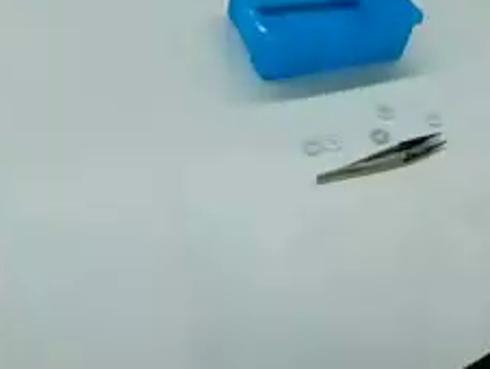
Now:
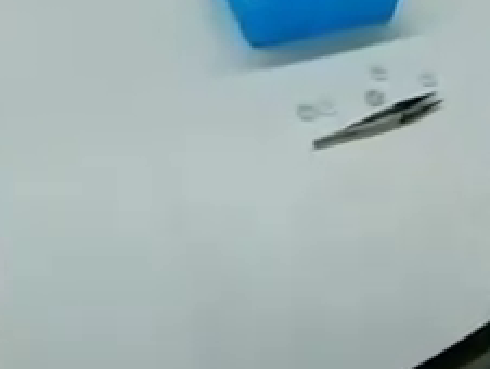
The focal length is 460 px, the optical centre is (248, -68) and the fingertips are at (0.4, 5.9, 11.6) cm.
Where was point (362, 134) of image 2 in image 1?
[366, 171]
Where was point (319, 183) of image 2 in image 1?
[322, 218]
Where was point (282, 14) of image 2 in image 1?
[294, 48]
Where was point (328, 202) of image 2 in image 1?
[329, 237]
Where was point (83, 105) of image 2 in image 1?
[90, 125]
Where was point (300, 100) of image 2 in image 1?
[306, 135]
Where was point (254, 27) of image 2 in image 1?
[265, 59]
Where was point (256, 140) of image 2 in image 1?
[261, 170]
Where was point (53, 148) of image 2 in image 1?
[57, 164]
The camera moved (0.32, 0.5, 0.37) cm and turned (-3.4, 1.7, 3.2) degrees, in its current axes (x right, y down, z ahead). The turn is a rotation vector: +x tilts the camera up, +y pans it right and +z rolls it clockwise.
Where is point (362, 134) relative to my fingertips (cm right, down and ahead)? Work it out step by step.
Same point in image 1: (366, 171)
Lens distortion: too large to triangulate
Depth: about 30.9 cm
Right of the camera: about 8.4 cm
Down from the camera: about 14.9 cm
Offset = (right, down, depth) - fingertips = (8.4, 14.9, 30.9) - (0.4, 5.9, 11.6) = (8.0, 9.0, 19.3) cm
Between the fingers? no
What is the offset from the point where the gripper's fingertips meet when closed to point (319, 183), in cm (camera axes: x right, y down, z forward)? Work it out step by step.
Same point in image 1: (322, 218)
Lens distortion: too large to triangulate
Depth: about 27.0 cm
Right of the camera: about 4.7 cm
Down from the camera: about 16.6 cm
Offset = (right, down, depth) - fingertips = (4.7, 16.6, 27.0) - (0.4, 5.9, 11.6) = (4.3, 10.7, 15.4) cm
Between the fingers? no
